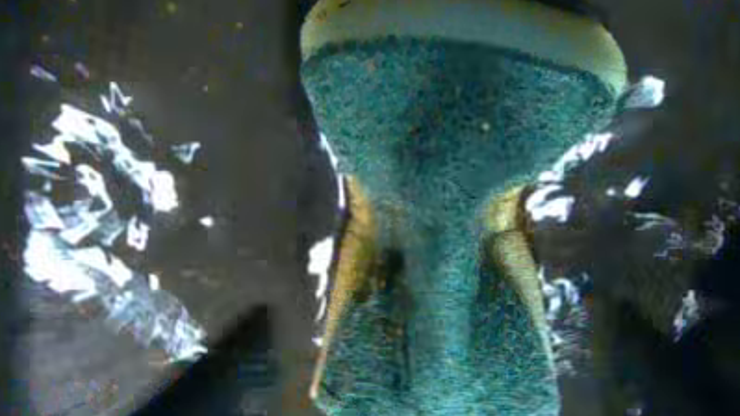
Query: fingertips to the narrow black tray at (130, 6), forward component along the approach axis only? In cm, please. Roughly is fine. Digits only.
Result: 5
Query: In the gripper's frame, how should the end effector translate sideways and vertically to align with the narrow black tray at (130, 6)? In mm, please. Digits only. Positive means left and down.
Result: (+63, -39)
